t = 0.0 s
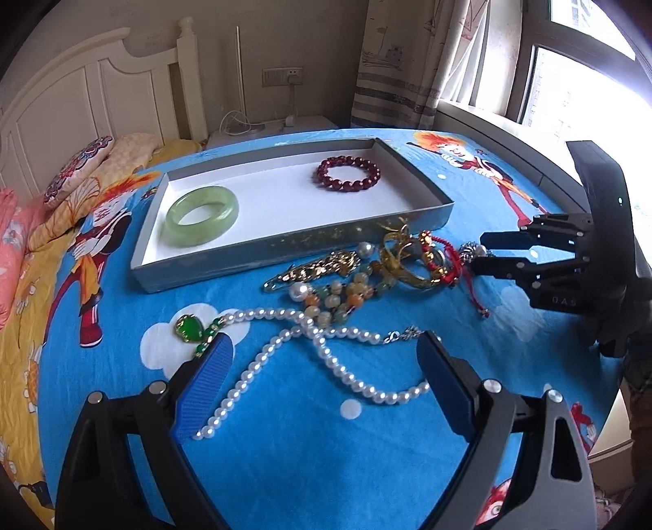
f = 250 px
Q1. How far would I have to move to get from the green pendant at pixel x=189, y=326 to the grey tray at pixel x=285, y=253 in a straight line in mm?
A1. around 91 mm

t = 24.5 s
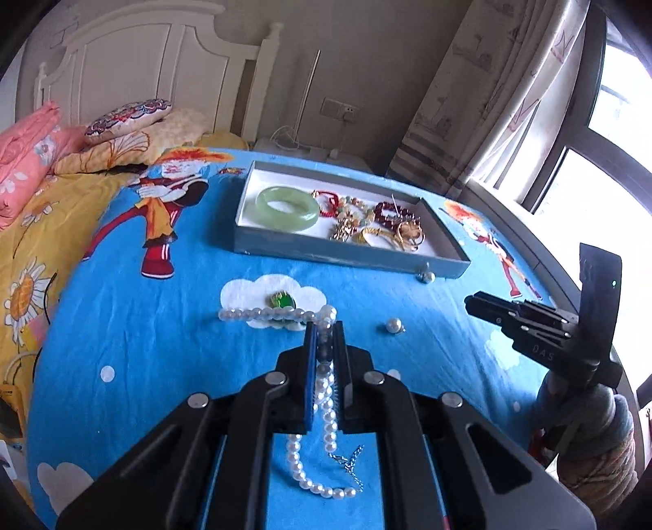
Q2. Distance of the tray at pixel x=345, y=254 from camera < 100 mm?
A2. no

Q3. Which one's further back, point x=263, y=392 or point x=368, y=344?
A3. point x=368, y=344

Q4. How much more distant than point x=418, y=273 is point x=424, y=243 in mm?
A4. around 62 mm

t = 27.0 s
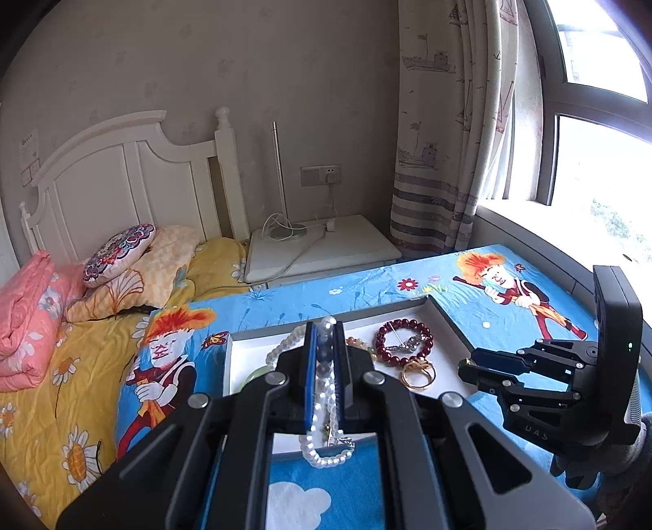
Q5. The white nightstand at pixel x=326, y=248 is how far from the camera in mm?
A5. around 887 mm

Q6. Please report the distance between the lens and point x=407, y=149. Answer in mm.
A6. around 788 mm

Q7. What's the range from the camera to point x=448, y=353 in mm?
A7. around 288 mm

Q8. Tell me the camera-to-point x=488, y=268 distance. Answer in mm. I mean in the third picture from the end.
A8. around 184 mm

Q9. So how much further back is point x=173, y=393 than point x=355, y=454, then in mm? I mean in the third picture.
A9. around 59 mm

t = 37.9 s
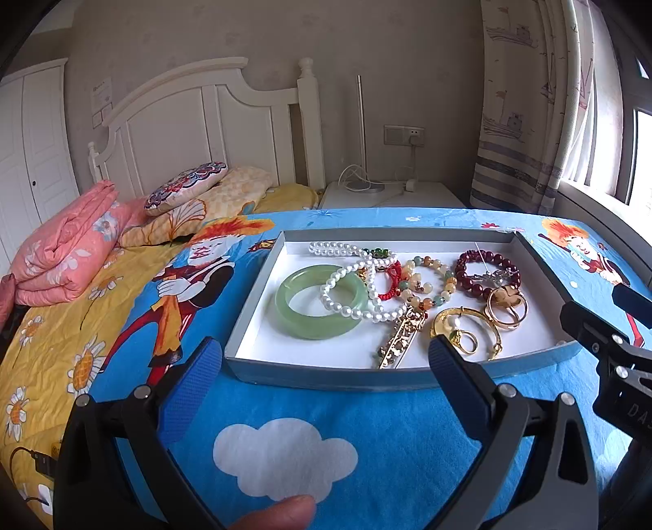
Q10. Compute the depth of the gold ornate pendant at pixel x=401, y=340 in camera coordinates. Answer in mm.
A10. around 175 mm

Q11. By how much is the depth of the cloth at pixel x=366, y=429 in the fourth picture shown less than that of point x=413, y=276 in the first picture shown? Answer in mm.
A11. 48 mm

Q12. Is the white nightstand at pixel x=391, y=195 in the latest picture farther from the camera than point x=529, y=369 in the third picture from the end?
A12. yes

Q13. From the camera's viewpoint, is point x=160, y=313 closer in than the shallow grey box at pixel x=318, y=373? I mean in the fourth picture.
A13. no

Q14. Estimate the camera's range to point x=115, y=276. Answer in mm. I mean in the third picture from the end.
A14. around 166 mm

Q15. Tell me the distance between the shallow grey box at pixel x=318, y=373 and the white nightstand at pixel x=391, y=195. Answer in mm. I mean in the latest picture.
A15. around 824 mm

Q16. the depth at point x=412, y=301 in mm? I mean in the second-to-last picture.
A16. around 347 mm

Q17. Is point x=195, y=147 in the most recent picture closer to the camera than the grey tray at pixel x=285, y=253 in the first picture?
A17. no

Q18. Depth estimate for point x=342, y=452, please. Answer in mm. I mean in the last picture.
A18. around 119 mm

